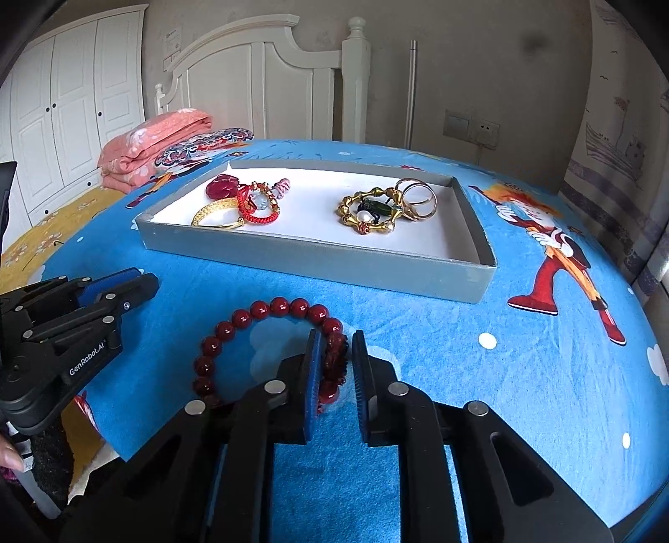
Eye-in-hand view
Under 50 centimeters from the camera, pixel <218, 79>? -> No.
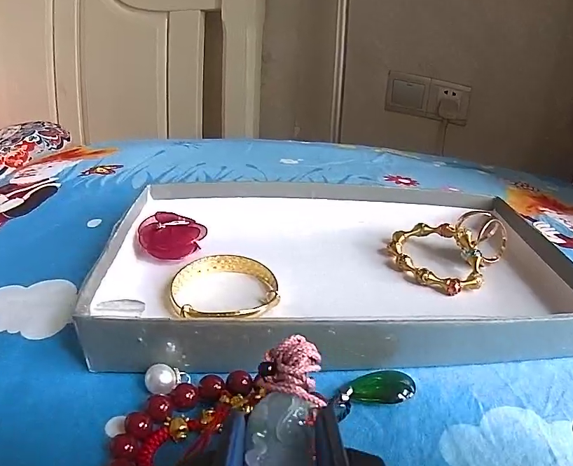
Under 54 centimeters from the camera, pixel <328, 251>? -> Yes.
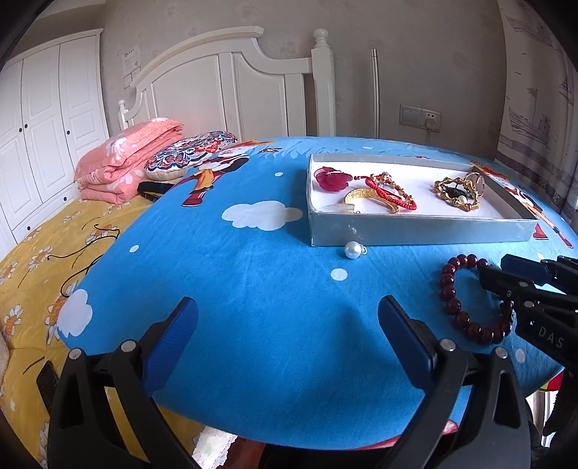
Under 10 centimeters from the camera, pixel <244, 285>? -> No.
